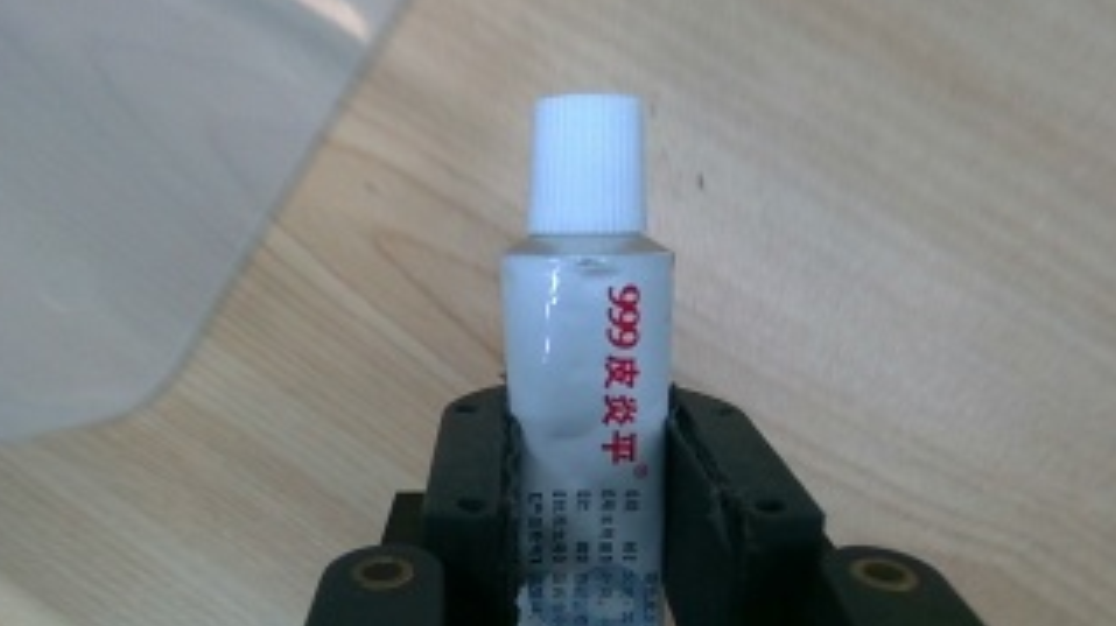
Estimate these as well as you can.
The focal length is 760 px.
Prompt: What's the white screw cap's width? Measure in inches. Just the number.
Response: 0.5

Prompt: Tell me how far into the scene the white screw cap sits, measured from the camera. Measure in inches. Just the number.
Response: 3.6

